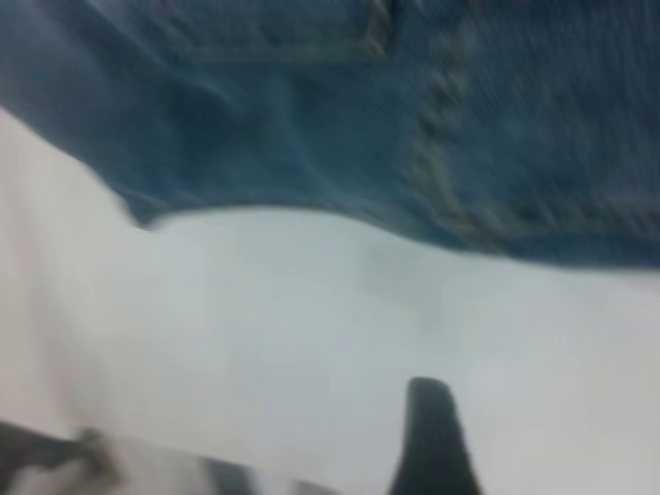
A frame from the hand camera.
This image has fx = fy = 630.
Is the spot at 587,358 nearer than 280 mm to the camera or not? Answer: Yes.
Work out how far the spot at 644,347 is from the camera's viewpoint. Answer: Approximately 168 mm.
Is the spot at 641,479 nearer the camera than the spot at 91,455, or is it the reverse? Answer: The spot at 641,479 is in front.
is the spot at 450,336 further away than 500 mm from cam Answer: No.
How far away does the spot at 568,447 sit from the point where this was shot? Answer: Somewhere near 201 mm.
